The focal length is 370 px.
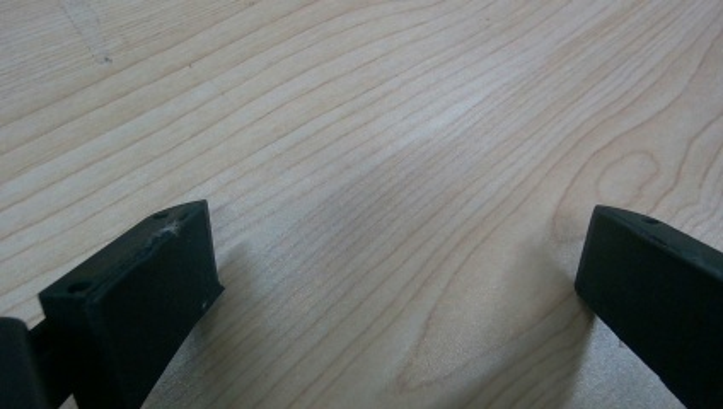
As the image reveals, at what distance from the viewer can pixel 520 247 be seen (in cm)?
10.1

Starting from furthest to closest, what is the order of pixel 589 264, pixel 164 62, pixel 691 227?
pixel 164 62
pixel 691 227
pixel 589 264

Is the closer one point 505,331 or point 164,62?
point 505,331

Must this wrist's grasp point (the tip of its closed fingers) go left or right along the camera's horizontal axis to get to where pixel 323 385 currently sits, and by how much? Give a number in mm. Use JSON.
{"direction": "left", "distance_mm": 19}

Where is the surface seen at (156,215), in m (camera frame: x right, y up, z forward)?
(-0.044, -0.002, 0.078)

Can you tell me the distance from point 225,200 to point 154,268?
0.04m

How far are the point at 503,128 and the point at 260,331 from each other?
0.09m

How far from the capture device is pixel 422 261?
10.0cm

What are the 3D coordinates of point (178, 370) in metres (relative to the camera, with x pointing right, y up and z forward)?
(-0.044, -0.040, 0.088)

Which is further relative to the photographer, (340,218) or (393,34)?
(393,34)

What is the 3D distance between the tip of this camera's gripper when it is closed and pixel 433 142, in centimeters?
3.0

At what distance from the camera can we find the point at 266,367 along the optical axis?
89 millimetres

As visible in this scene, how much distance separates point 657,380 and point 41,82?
0.653 feet

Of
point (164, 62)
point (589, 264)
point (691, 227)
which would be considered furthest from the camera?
point (164, 62)

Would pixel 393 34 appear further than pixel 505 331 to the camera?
Yes

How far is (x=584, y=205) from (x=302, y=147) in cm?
8.4

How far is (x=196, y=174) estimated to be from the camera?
0.359ft

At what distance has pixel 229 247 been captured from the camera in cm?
10.1

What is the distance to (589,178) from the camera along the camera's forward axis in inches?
4.32

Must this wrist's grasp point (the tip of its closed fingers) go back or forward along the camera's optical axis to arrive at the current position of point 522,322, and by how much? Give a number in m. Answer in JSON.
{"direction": "back", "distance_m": 0.020}

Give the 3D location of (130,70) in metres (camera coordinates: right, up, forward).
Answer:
(-0.079, 0.046, 0.125)

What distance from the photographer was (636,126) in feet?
0.38

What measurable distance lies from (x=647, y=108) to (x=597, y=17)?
0.138ft

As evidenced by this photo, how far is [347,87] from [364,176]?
0.111 feet

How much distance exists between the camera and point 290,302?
95mm

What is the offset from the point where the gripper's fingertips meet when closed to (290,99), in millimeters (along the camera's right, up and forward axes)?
(-33, 42, 7)

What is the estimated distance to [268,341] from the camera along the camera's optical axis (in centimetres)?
9.1
